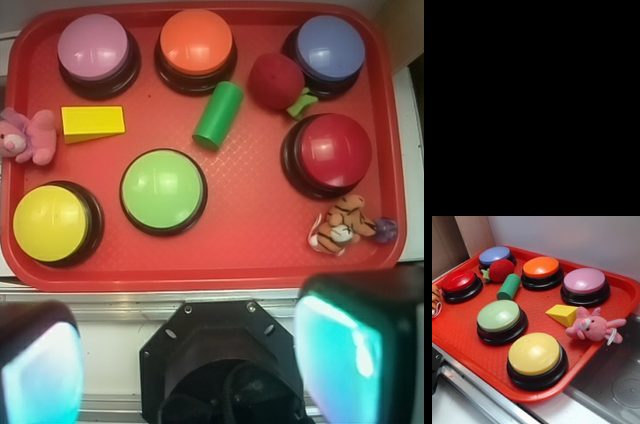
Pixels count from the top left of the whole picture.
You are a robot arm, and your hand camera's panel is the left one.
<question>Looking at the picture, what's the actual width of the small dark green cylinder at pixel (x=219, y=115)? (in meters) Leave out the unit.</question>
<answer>0.029</answer>
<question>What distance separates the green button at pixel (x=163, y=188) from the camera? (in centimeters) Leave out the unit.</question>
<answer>26.5</answer>
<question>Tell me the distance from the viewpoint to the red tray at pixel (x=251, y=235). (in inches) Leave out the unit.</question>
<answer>11.7</answer>
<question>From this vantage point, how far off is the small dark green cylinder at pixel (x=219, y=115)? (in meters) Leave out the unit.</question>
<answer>0.277</answer>
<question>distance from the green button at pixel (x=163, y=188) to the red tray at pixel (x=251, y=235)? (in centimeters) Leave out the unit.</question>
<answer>10.2</answer>
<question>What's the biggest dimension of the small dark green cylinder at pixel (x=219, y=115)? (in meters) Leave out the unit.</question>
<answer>0.066</answer>
